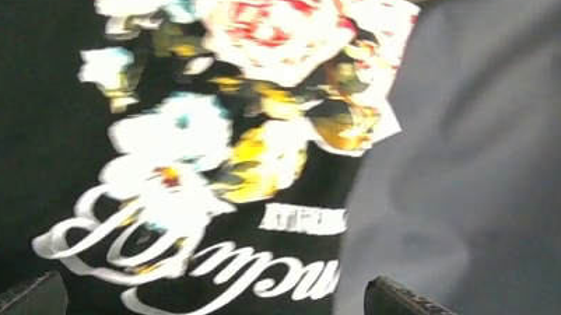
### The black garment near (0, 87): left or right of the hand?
My answer: left.

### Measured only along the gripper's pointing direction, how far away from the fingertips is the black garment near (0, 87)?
The black garment near (0, 87) is 10.5cm ahead.

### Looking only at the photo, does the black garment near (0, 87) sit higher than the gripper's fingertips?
Yes.

